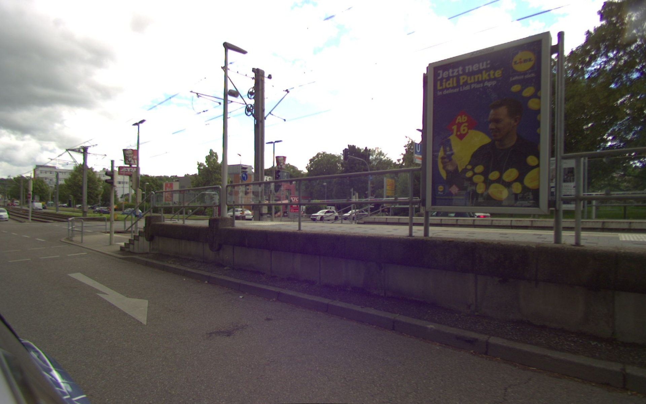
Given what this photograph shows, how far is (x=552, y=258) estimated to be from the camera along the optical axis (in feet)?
10.6

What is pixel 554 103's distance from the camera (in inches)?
135

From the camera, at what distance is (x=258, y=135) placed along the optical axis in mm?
15182

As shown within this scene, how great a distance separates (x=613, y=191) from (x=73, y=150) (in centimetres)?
3889

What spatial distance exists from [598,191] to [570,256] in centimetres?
66

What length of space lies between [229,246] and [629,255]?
614 cm

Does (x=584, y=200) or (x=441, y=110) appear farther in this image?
(x=441, y=110)

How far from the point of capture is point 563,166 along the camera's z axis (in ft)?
11.2

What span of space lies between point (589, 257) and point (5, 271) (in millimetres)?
11077

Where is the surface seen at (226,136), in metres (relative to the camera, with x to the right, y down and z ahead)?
(-2.03, -1.39, 7.48)

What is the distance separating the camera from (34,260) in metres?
9.48

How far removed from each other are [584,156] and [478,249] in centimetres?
132

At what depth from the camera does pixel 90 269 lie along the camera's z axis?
8023 millimetres

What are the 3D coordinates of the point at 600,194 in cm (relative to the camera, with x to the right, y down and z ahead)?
(269, -6, 319)

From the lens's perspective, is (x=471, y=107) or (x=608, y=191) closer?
(x=608, y=191)

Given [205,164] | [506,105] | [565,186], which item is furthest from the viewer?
[205,164]

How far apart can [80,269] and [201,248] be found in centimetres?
304

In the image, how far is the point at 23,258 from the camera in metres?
10.1

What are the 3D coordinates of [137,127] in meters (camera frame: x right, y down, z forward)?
(-8.33, -3.28, 15.49)

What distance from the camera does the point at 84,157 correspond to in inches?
1358

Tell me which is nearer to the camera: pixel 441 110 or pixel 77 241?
pixel 441 110

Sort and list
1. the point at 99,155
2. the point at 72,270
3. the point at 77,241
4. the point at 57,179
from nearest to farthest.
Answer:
the point at 72,270, the point at 77,241, the point at 99,155, the point at 57,179

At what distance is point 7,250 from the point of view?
1186cm
